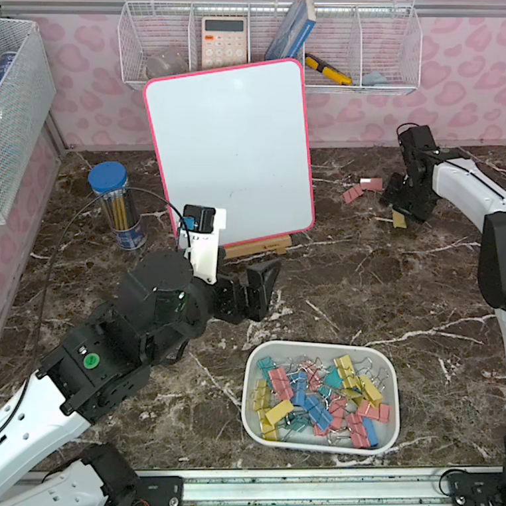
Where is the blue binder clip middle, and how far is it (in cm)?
(317, 411), 78.9 cm
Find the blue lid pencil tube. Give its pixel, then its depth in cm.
(109, 180), 90.7 cm
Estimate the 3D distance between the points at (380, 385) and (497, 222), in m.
0.345
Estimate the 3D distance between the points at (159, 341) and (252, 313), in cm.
12.8
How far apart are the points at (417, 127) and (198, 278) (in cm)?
52.4
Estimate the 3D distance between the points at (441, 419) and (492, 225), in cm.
39.3
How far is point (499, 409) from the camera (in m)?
0.837
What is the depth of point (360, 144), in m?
1.264
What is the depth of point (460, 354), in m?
0.896
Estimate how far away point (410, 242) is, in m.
1.060
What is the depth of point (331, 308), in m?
0.959
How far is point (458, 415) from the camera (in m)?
0.831
